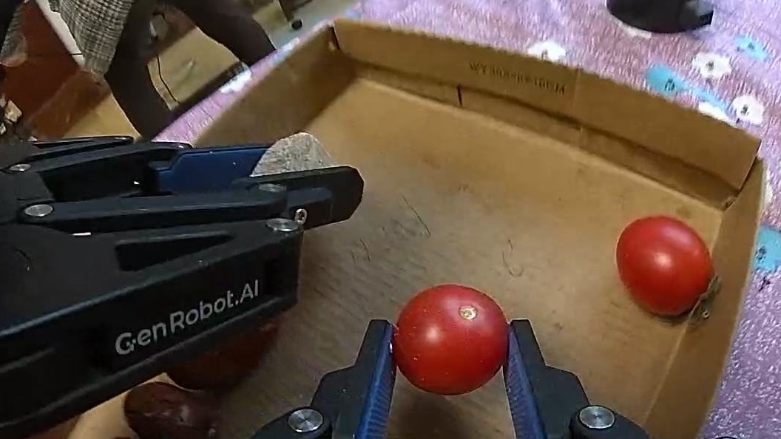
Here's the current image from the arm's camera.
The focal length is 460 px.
Would a ruler show the red tomato near (452, 332) as wider than 17 millimetres? True or false?
true
